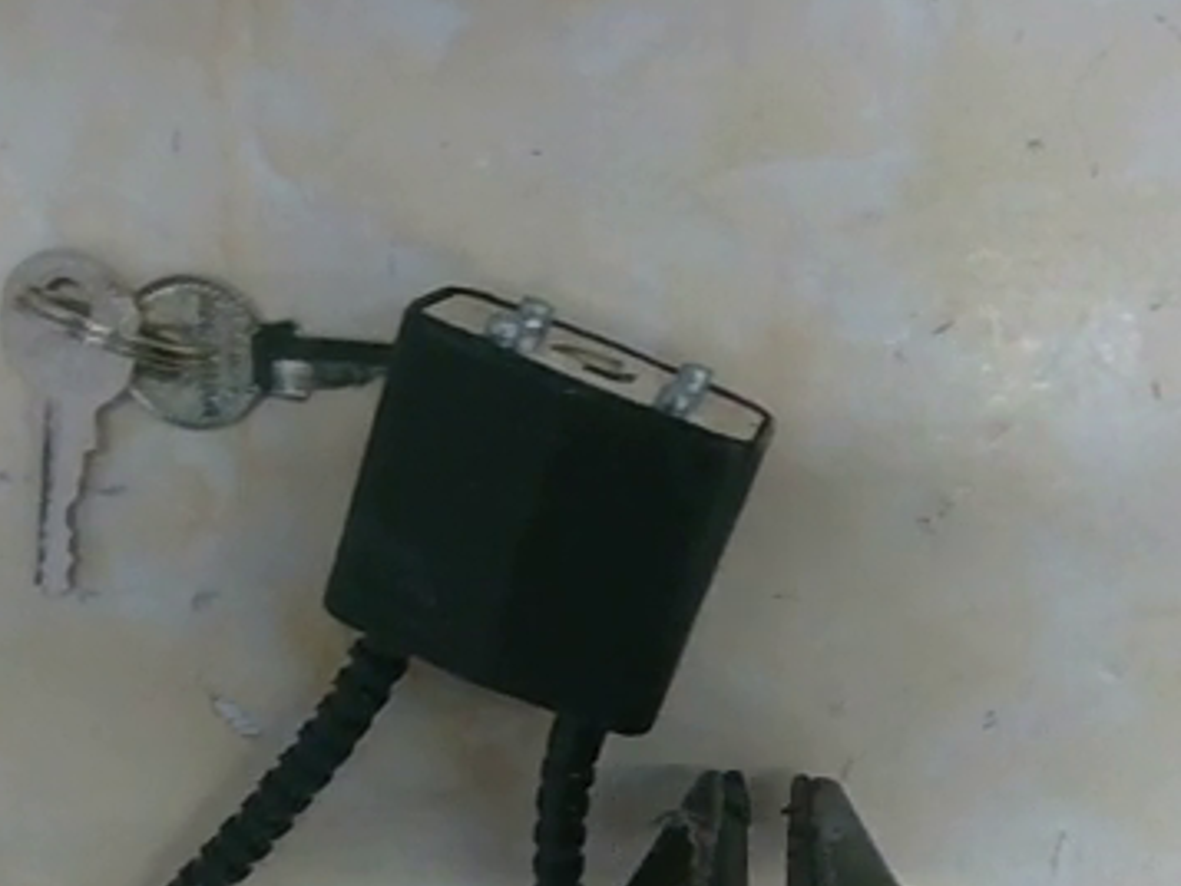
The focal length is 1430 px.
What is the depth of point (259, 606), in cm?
14.9
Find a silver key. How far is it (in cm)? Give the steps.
Pixel: (77, 375)
Opposite edges: (69, 252), (69, 590)
Span in the image = 590 - 252 = 338 px
True span: about 3.4 cm
Depth = focal length * true span / span in the image = 1430 * 3.4 / 338 = 14.4 cm
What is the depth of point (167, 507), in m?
0.14
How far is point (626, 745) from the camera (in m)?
0.15
